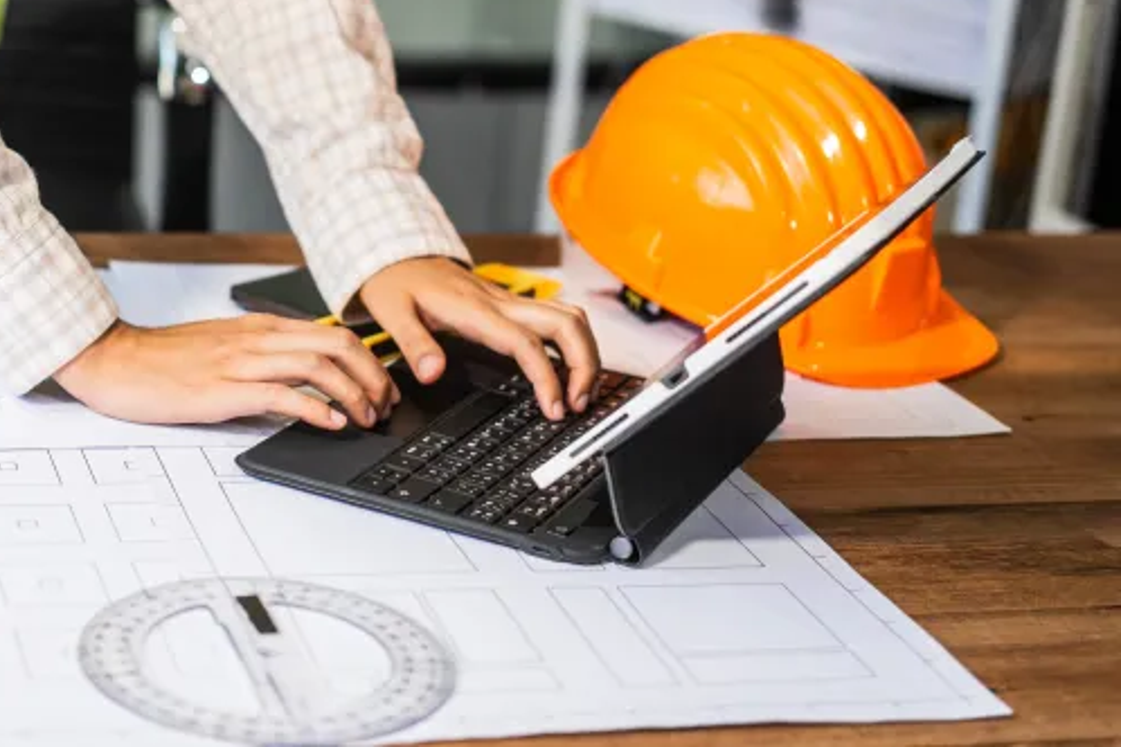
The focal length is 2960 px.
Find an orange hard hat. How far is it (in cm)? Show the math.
Location: (764, 205)
Edges: (611, 102), (993, 354)
Size in the image = √((993 - 611)² + (354 - 102)²) = 458 px
Actual size ≈ 27.9 cm
Depth = focal length · actual size / size in the image = 2960 · 27.9 / 458 = 180.3 cm
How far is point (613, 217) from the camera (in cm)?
187.1
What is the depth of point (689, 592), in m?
1.453
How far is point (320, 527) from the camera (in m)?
1.492
